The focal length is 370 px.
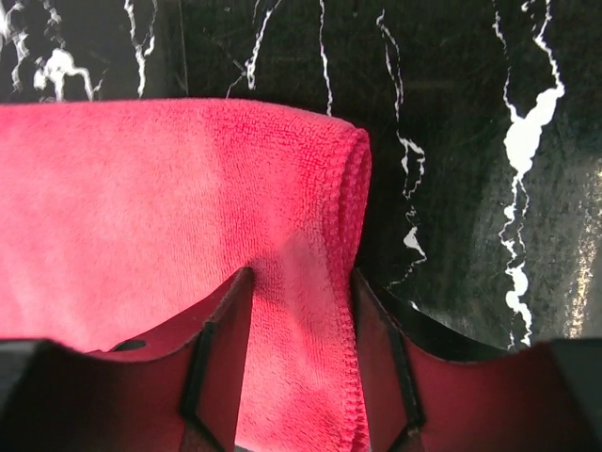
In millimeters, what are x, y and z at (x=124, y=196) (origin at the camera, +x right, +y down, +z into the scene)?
(-74, -14, 151)

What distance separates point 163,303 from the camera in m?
0.162

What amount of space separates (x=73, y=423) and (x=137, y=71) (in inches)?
5.87

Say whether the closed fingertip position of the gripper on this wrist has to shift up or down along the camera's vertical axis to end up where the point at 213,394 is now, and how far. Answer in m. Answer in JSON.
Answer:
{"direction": "down", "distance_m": 0.018}

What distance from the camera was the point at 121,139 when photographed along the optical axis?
14.3 centimetres

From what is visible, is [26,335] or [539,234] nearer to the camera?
[539,234]

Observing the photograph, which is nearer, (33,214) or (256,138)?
(256,138)

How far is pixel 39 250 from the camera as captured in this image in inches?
6.92

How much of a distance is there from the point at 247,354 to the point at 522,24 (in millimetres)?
155

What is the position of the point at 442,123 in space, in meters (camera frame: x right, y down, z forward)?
(0.048, -0.037, 0.128)

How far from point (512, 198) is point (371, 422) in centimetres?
8.9

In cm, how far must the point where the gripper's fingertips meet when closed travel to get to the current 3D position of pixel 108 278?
9.0

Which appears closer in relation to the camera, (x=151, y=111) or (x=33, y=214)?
(x=151, y=111)

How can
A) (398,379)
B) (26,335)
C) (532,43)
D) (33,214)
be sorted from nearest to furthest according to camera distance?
(398,379)
(532,43)
(33,214)
(26,335)

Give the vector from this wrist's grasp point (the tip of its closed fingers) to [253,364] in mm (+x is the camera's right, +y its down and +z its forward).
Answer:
(-20, 38, 7)

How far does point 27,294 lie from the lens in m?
0.188

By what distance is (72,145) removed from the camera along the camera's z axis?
15.0cm

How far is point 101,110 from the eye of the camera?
146 millimetres

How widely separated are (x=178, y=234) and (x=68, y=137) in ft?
0.199

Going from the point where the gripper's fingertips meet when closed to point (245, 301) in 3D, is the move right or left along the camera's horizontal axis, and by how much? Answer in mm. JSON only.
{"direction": "left", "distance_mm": 18}

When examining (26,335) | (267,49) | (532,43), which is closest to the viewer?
(532,43)

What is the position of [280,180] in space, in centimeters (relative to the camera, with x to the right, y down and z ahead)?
(-0.8, -1.7, 12.4)

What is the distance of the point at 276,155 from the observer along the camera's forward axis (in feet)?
0.404

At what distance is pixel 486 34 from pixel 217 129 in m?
0.094

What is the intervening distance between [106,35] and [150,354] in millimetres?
144

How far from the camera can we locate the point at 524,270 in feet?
0.441

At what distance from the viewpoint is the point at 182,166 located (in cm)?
13.9
